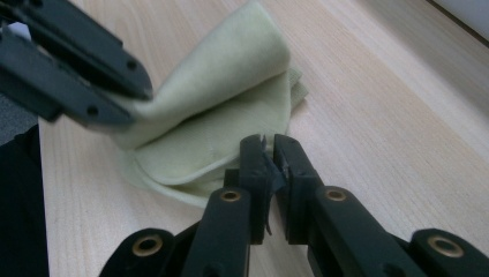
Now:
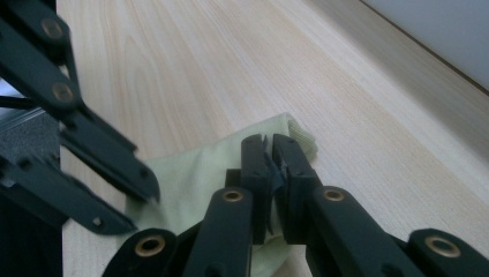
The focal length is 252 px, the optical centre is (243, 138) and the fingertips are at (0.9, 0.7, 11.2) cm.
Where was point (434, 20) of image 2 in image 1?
out of view
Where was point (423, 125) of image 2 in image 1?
[414, 72]
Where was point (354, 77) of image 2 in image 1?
[346, 26]
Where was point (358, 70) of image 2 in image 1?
[350, 19]
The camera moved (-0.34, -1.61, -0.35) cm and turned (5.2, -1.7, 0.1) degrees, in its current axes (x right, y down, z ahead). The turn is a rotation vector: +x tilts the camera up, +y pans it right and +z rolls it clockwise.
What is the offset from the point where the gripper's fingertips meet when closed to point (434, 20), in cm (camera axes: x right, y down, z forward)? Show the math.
Same point in image 1: out of view, so can't triangulate
Depth by eye: about 14.1 cm
Right of the camera = (x - centre x) * depth / focal length = (434 - 243) * 14.1 / 252 = 10.7 cm
Down from the camera = (y - centre y) * depth / focal length = (20 - 138) * 14.1 / 252 = -6.6 cm
From the fingertips = (right, down, depth) - fingertips = (10.7, -6.6, 14.1) - (0.9, 0.7, 11.2) = (9.8, -7.3, 2.9) cm
Between the fingers? no
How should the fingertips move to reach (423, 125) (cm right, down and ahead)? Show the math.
Same point in image 1: (414, 72)
Lens distortion: small
Corrected for the turn = (414, 72) rotated by (-5.2, 1.7, -0.1) degrees = (422, 95)
Disparity in y = 95 - 125 = -30 px
Pixels from centre = 95 - 138 = -43 px
Depth = (focal length * move down - pixels from centre * move ahead) / disparity = (252 * (-1.61) - (-43) * (-0.35)) / (-30) = (-405.72 - 15.05) / (-30) = -420.77 / (-30) = 14.0 cm
Right of the camera = (x - centre x) * depth / focal length = (423 - 243) * 14.0 / 252 = 10.0 cm
Down from the camera = (y - centre y) * depth / focal length = (125 - 138) * 14.0 / 252 = -0.7 cm
From the fingertips = (right, down, depth) - fingertips = (10.0, -0.7, 14.0) - (0.9, 0.7, 11.2) = (9.1, -1.4, 2.8) cm
Between the fingers? no
